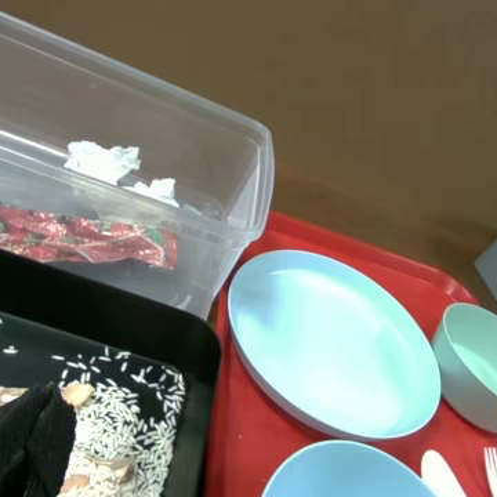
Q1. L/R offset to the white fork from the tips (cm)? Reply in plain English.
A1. Laterally, the white fork lies away from the gripper tips by 15.3 cm right.

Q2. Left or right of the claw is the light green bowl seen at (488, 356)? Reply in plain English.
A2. Horizontally, the light green bowl is offset from the gripper to the right.

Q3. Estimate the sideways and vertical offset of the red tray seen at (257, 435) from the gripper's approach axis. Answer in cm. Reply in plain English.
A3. The in-plane displacement from the gripper axis to the red tray seen at (257, 435) amounts to 1.8 cm left and 15.2 cm down.

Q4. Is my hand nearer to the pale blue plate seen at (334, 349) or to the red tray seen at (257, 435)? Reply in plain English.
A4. Measured against the pale blue plate seen at (334, 349) and the red tray, the gripper tips sit closer to the red tray.

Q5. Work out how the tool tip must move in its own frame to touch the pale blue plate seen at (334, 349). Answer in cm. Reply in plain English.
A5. The hand-frame displacement from the fingertips to the pale blue plate seen at (334, 349) is 3.9 cm right, 16.0 cm down and 22.0 cm forward.

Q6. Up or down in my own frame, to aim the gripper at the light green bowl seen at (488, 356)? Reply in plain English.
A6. In the gripper's own frame, pointing straight at the light green bowl seen at (488, 356) requires the gripper to move down.

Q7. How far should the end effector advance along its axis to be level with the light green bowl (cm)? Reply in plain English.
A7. Along the tool axis, the light green bowl sits beyond the tool tip by 27.2 cm.

